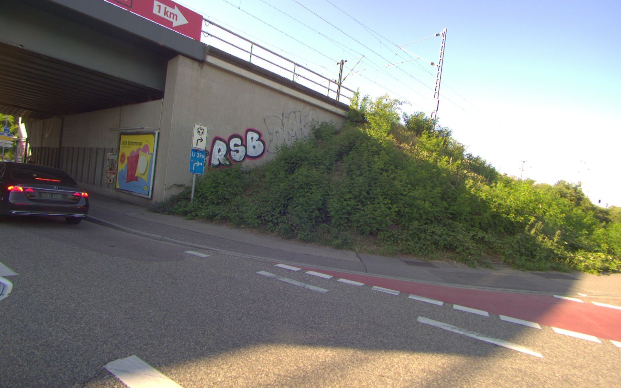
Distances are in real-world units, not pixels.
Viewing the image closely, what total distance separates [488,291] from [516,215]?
6089 mm

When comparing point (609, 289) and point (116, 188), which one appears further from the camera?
point (116, 188)

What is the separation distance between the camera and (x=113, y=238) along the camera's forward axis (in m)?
7.88

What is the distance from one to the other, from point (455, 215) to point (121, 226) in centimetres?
1112

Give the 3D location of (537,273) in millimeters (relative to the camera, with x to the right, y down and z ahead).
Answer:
(6728, 2021, 9543)

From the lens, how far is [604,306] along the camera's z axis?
6678mm

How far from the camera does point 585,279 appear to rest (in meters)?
9.31

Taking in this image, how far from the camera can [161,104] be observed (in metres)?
13.3

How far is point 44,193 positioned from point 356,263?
7.70m

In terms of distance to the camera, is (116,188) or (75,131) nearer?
(116,188)

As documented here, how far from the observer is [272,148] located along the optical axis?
1610cm

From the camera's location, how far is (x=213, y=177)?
12.9 meters

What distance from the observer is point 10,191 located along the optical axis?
7279 mm

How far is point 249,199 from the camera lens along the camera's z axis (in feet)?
36.7

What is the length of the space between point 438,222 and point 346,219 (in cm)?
335

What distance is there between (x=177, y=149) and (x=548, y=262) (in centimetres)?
1381

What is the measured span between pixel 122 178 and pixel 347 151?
1067 centimetres

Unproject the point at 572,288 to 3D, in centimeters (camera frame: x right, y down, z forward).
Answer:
(653, 207, 800)

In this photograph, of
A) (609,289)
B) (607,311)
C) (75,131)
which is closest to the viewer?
(607,311)

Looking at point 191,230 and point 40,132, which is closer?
point 191,230

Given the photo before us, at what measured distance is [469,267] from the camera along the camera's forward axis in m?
9.01

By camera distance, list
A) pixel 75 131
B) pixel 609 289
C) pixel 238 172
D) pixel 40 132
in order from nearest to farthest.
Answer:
1. pixel 609 289
2. pixel 238 172
3. pixel 75 131
4. pixel 40 132

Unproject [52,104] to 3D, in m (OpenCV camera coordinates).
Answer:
(-16.65, -6.06, 20.52)
